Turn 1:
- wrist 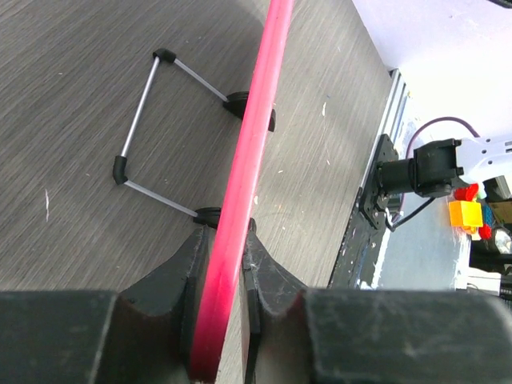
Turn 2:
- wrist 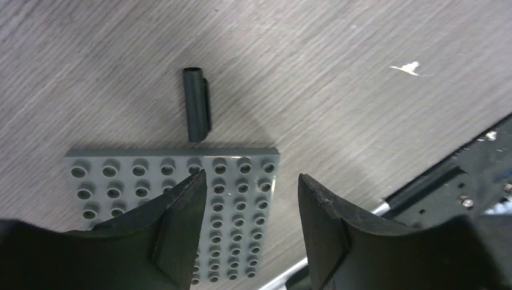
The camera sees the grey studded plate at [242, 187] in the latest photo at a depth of 0.185 m.
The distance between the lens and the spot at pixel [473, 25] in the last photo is 0.167 m.
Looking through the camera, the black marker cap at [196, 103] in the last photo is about 0.145 m away.
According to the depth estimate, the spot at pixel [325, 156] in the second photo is 0.196 m from the camera.
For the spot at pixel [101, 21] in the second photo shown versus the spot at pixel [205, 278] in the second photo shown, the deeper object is the spot at pixel [205, 278] in the second photo shown.
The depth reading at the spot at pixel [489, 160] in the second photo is 0.235 m.
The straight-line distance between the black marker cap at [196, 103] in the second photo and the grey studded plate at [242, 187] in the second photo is 0.070 m.
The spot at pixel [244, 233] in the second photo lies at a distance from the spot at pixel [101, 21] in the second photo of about 0.167 m.
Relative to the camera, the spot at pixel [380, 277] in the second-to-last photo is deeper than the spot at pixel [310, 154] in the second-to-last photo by 0.113 m.
